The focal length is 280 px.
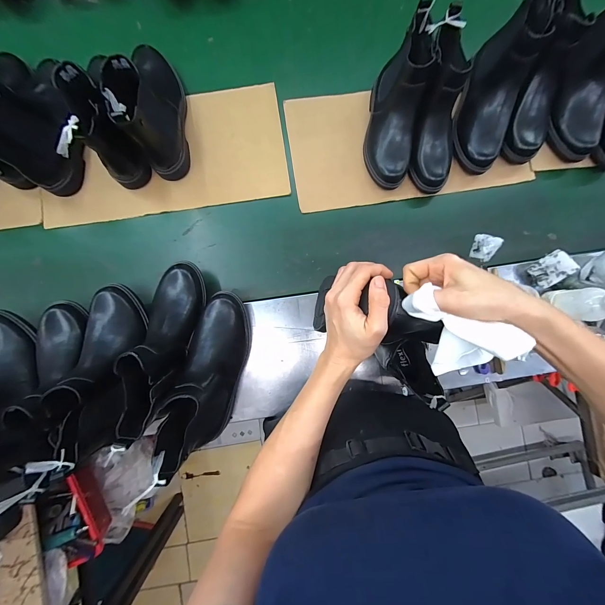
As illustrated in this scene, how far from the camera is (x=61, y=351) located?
47.8cm

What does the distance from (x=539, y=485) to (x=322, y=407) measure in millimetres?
1948

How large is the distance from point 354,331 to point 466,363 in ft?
0.467

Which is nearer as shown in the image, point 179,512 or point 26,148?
point 26,148

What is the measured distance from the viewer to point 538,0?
486 millimetres

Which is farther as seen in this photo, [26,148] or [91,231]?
[91,231]

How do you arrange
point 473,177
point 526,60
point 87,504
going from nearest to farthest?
point 526,60, point 473,177, point 87,504

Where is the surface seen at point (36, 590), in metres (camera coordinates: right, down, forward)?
(-0.577, 0.625, 0.600)

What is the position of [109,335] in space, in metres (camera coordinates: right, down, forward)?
(-0.341, 0.058, 0.488)

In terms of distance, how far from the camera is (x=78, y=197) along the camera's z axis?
0.596m

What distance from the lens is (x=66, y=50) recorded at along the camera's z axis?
602mm

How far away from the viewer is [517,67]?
1.648 ft

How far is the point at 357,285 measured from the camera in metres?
0.301

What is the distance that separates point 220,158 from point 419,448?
64.3cm

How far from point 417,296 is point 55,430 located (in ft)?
1.697

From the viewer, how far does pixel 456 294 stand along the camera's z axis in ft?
0.864

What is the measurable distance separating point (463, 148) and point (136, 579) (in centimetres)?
157.7

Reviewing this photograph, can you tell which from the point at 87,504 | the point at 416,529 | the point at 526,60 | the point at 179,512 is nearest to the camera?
the point at 416,529

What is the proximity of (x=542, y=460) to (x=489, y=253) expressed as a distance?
1.408 metres

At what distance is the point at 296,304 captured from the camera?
21.81 inches

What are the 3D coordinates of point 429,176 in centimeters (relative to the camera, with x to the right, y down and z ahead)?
(26.3, -26.2, 57.3)

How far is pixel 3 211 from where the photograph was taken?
596 mm

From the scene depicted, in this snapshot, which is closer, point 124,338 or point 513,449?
point 124,338
